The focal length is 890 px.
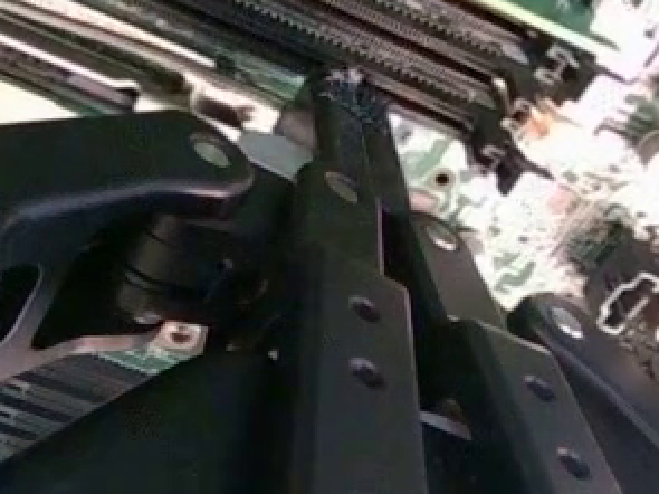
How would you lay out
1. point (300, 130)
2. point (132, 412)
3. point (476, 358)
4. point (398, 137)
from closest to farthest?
point (132, 412) → point (476, 358) → point (300, 130) → point (398, 137)

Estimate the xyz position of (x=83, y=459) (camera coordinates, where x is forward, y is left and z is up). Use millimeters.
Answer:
(69, 19, -17)

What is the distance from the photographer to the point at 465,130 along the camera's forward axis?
159mm

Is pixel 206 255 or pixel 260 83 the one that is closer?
pixel 206 255

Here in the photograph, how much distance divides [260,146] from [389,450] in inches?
2.65

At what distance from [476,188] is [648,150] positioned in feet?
0.10

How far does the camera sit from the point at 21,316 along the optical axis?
0.312ft

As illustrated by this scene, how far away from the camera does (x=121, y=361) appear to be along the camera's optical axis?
0.20 meters

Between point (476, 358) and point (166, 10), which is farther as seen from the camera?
point (166, 10)

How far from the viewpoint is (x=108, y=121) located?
108mm

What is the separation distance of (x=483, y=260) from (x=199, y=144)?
80 mm

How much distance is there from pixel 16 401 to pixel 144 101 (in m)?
0.09

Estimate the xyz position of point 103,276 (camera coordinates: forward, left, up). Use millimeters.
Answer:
(108, 28, -4)

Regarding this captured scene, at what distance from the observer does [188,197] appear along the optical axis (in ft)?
0.34

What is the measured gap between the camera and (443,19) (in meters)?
0.15

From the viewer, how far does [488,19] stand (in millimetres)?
146

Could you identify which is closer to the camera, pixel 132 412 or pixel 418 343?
pixel 132 412

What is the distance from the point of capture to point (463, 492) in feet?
0.29

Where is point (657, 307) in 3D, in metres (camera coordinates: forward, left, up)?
(0.178, -0.064, -0.011)

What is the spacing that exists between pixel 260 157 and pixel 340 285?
0.04 m

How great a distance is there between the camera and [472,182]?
0.17 metres

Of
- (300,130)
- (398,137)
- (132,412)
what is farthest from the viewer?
(398,137)
